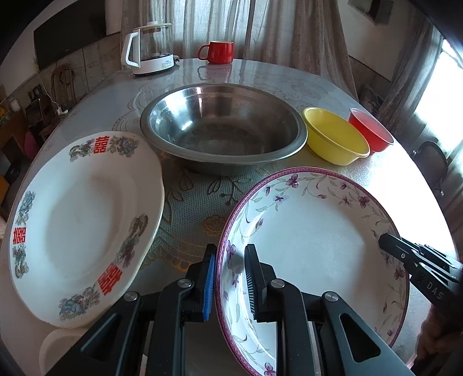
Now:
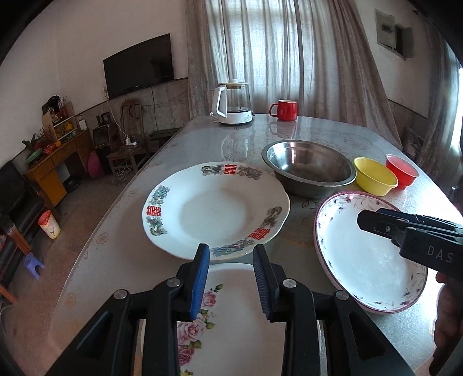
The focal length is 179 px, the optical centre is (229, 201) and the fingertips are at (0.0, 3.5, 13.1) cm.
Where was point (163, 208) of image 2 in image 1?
[28, 228]
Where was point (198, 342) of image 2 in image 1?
out of view
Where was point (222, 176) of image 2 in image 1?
[91, 157]
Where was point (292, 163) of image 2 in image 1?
[201, 118]
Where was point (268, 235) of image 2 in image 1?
[118, 285]
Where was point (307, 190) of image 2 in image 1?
[215, 169]
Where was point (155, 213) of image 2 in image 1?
[20, 238]
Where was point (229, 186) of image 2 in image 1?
[99, 172]
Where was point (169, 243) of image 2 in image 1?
[29, 289]
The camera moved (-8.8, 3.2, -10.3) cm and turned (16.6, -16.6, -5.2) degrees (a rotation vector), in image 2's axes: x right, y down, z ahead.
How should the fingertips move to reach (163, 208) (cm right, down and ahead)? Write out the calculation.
Match in image 1: (28, 228)
Lens distortion: too large to triangulate
Estimated depth ≈ 24.0 cm
Right of the camera ≈ -9.4 cm
Down from the camera ≈ 1.0 cm
Offset = (right, down, depth) - fingertips = (-9.4, 1.0, 24.0) - (0.0, 3.5, 13.1) = (-9.4, -2.5, 10.9) cm
Between the fingers? no
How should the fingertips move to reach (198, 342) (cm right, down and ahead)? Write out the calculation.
Match in image 1: out of view, so can't triangulate
Estimated depth ≈ 12.2 cm
Right of the camera ≈ -2.9 cm
Down from the camera ≈ 12.8 cm
Offset = (right, down, depth) - fingertips = (-2.9, 12.8, 12.2) - (0.0, 3.5, 13.1) = (-2.9, 9.3, -0.9) cm
Between the fingers? no
